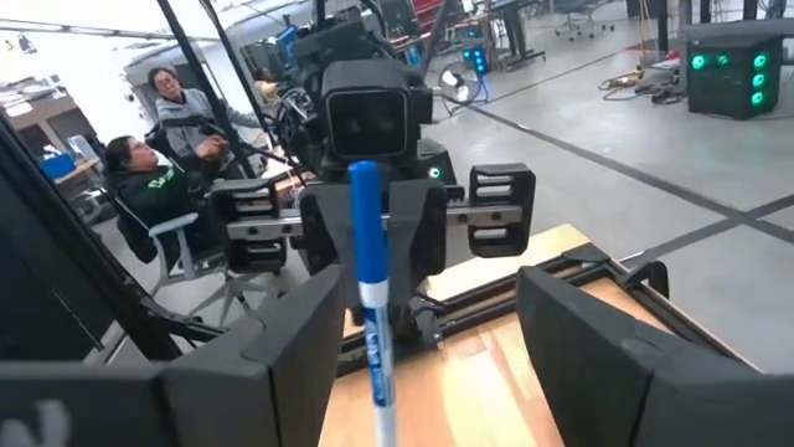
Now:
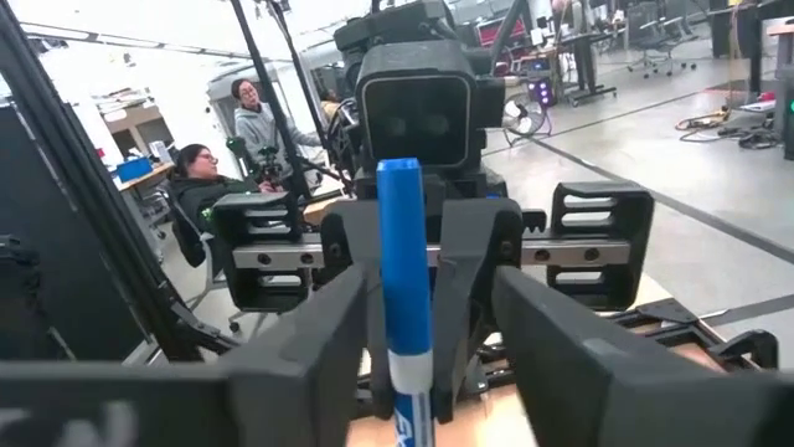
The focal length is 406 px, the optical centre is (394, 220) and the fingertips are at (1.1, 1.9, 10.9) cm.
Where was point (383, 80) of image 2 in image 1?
[341, 93]
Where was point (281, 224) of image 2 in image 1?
[263, 203]
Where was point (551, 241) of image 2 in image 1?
[468, 208]
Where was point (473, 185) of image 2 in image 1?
[411, 169]
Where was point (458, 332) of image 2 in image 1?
[404, 273]
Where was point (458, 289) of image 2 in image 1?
[402, 243]
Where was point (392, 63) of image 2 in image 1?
[347, 81]
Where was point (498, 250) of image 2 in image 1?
[429, 216]
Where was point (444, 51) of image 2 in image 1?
[386, 70]
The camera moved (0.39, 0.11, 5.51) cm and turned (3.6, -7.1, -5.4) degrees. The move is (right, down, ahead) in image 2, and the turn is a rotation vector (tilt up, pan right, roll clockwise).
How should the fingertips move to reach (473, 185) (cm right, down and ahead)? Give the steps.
In image 1: (411, 169)
Lens distortion: small, but the shift is too small to rely on once the turn is undone
Estimated depth ~ 20.4 cm
Right of the camera = (x - centre x) * depth / focal length = (473 - 394) * 20.4 / 406 = 4.0 cm
Down from the camera = (y - centre y) * depth / focal length = (185 - 220) * 20.4 / 406 = -1.8 cm
Offset = (right, down, depth) - fingertips = (4.0, -1.8, 20.4) - (1.1, 1.9, 10.9) = (2.9, -3.7, 9.5) cm
Between the fingers? no
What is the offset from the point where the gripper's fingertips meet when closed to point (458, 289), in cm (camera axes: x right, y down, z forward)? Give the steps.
In image 1: (402, 243)
Lens distortion: small
Without the rotation = (402, 243) rotated by (-3.6, 7.1, 5.4) degrees = (449, 272)
Shift in y = 272 - 289 = -17 px
Pixels from centre = 272 - 220 = 52 px
Depth = (focal length * move down - pixels from centre * move ahead) / shift = (406 * 0.11 - 52 * 5.51) / (-17) = (44.66 - 286.52) / (-17) = -241.86 / (-17) = 14.2 cm
Right of the camera = (x - centre x) * depth / focal length = (458 - 394) * 14.2 / 406 = 2.2 cm
Down from the camera = (y - centre y) * depth / focal length = (289 - 220) * 14.2 / 406 = 2.4 cm
Offset = (right, down, depth) - fingertips = (2.2, 2.4, 14.2) - (1.1, 1.9, 10.9) = (1.1, 0.5, 3.3) cm
Between the fingers? no
